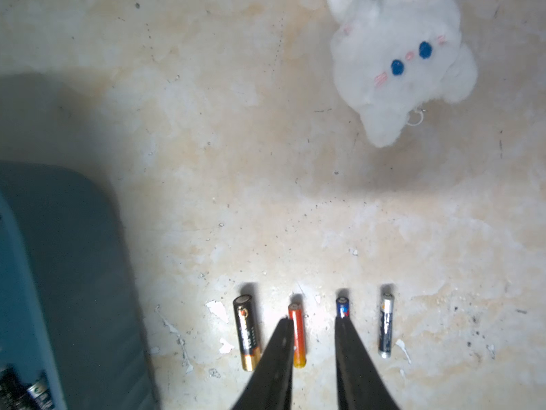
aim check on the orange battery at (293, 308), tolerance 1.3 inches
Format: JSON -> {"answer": false}
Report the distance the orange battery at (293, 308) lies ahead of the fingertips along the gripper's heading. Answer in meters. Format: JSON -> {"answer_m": 0.055}
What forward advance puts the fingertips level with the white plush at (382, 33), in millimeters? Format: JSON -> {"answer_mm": 77}
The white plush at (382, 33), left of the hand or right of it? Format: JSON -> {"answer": "right"}
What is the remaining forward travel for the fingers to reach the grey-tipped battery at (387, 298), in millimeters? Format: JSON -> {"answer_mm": 56}
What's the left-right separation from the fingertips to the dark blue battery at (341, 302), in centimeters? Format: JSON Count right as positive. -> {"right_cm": 2.2}
